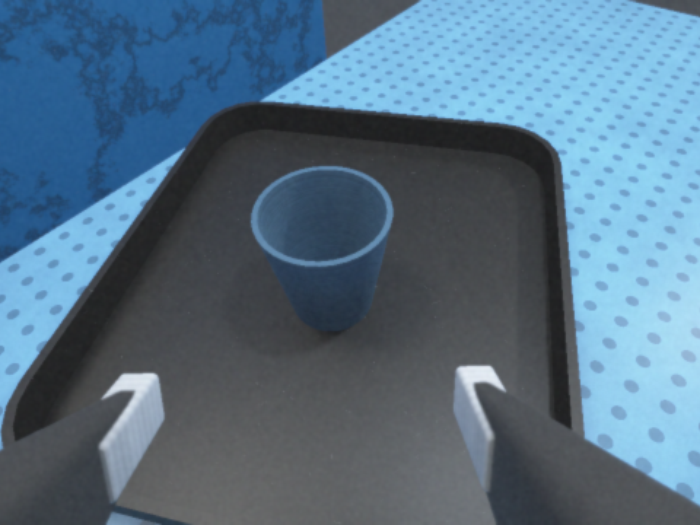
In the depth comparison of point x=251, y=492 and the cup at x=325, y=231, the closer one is point x=251, y=492.
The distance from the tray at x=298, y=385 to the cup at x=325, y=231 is 9.4 cm.
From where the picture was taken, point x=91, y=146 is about 67.0 cm away.
